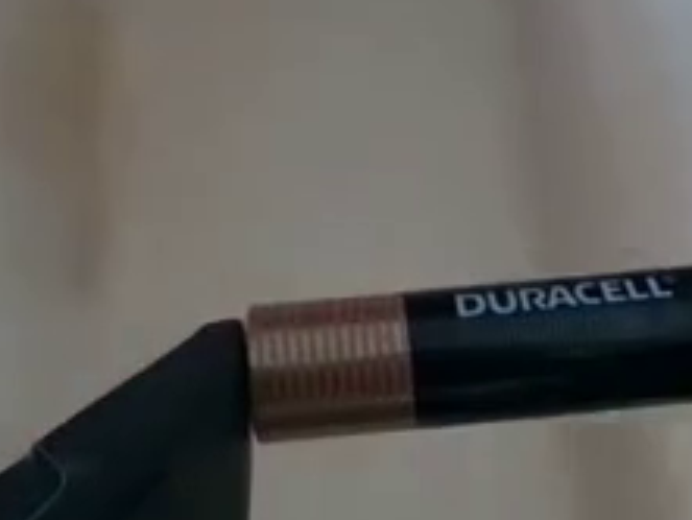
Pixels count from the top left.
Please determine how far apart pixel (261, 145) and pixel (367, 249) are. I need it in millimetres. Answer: ~36 mm
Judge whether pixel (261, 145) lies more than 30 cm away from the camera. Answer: no
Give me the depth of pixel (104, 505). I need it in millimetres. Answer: ~67 mm
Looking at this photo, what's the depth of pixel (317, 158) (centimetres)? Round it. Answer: ~25 cm
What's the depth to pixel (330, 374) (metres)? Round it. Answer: ~0.10 m
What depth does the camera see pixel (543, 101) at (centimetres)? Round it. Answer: ~28 cm
